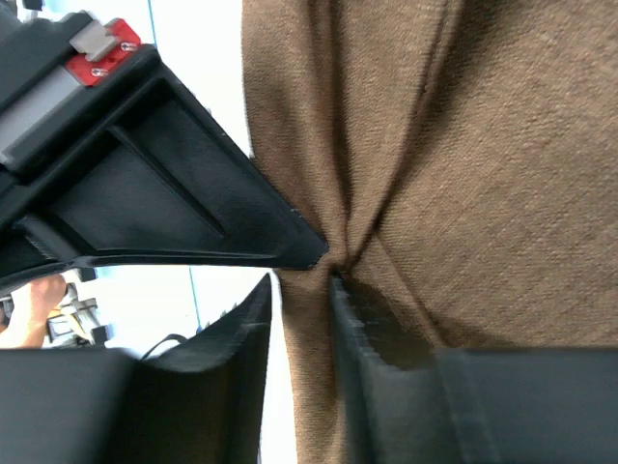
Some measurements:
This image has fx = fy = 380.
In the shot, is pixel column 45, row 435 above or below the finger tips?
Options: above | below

below

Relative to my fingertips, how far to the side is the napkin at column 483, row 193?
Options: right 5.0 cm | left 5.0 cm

right 5.0 cm

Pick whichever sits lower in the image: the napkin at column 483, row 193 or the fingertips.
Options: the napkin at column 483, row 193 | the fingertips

the fingertips

